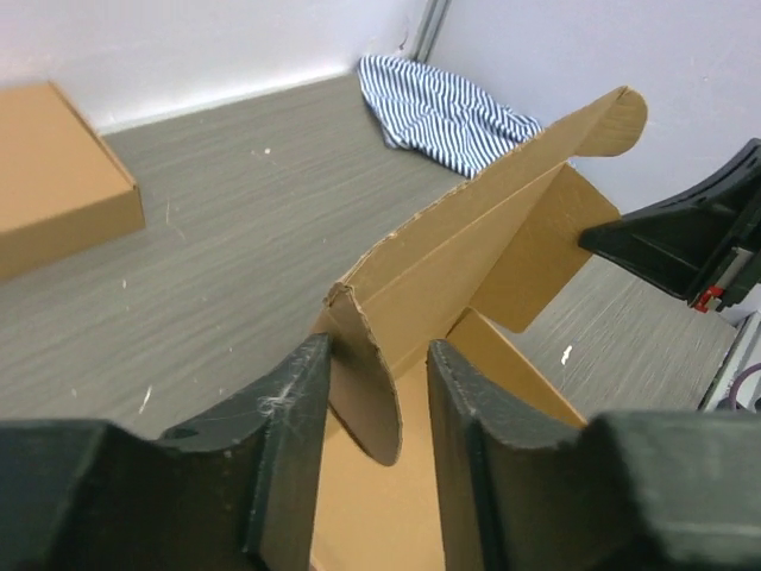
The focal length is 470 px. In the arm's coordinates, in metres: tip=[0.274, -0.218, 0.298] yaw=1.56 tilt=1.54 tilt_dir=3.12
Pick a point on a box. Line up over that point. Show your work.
Box: pixel (69, 196)
Spot straight below the gripper: (279, 519)
Error right in the picture ≈ -0.229 m
Error up in the picture ≈ 0.241 m
Picture right, in the arm's axes = (cos(yaw), sin(yaw)) = (cos(1.56), sin(1.56)) = (0.011, 1.000)
Picture up, in the arm's axes = (-sin(yaw), cos(yaw)) = (-1.000, 0.011)
Move = error right * picture right + error up * picture up = -0.229 * (0.011, 1.000) + 0.241 * (-1.000, 0.011) = (-0.244, -0.226) m
Target = tip + move = (0.274, -0.218) + (-0.244, -0.226) = (0.030, -0.444) m
Length of the move = sqrt((-0.244)^2 + (-0.226)^2) = 0.333 m
Lined up to begin with (within 0.02 m)? 0.333 >= 0.02, so no
